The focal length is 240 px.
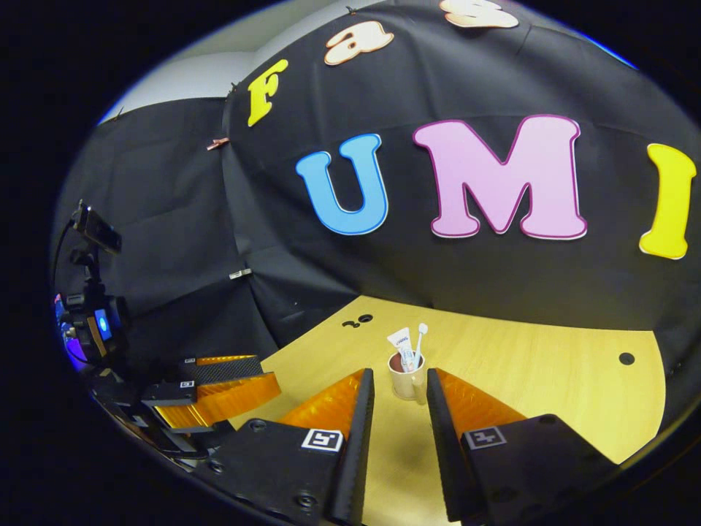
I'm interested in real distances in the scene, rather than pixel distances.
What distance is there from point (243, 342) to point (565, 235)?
1375 mm

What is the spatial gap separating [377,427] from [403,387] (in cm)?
12.1

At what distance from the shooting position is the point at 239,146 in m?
0.82

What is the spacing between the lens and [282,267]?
99.5cm

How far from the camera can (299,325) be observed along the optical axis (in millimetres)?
1095

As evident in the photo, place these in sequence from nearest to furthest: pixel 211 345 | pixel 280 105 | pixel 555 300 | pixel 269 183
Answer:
pixel 555 300 → pixel 280 105 → pixel 269 183 → pixel 211 345

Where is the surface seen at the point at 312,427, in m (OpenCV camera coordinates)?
(-0.021, 0.081, 0.079)

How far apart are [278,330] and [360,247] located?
0.71 m

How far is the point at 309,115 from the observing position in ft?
1.85

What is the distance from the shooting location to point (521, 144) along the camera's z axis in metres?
0.31

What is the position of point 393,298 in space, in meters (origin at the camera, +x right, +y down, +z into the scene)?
(0.155, 0.146, 0.828)

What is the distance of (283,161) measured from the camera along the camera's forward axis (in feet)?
2.33

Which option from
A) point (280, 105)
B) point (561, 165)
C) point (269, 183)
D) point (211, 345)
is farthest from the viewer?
point (211, 345)

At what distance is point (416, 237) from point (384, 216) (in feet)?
0.35

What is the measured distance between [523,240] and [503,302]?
0.737ft

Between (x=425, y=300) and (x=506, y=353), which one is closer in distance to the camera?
(x=506, y=353)

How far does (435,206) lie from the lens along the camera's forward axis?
508 millimetres

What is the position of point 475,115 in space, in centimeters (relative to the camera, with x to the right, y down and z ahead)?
(23.5, -35.1, 34.0)

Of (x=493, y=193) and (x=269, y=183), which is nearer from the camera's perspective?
(x=493, y=193)

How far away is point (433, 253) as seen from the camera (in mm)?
587

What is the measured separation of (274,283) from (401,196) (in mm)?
730

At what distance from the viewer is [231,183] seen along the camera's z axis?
903 mm

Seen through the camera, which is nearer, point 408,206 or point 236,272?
point 408,206
